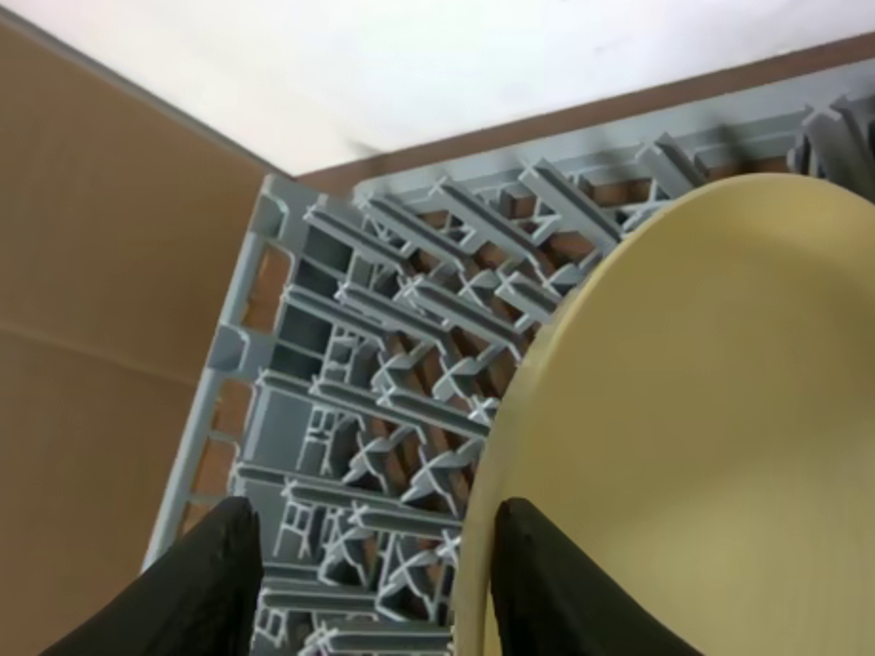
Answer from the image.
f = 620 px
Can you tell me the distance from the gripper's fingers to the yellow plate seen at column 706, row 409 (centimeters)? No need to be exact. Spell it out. Nine centimetres
